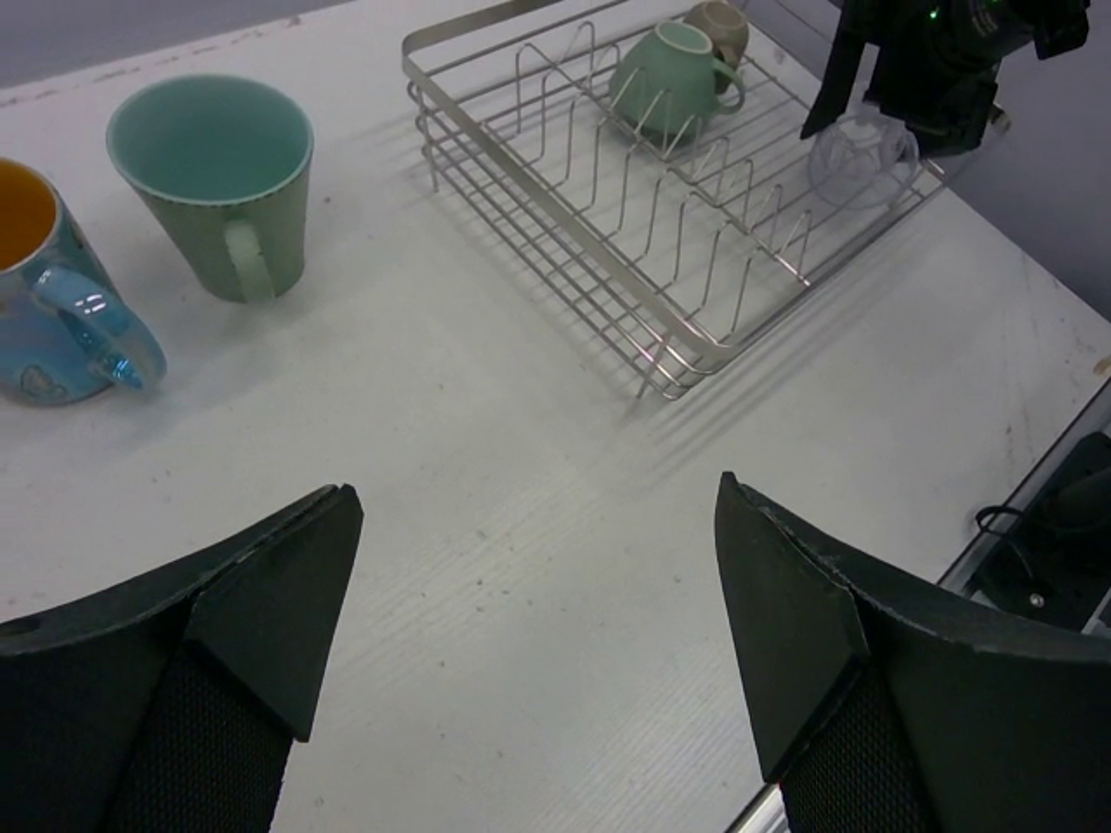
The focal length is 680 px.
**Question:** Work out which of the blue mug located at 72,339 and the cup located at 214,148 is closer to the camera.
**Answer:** blue mug

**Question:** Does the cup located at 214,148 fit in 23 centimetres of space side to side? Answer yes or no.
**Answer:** yes

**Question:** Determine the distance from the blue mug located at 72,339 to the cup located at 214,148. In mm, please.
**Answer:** 152

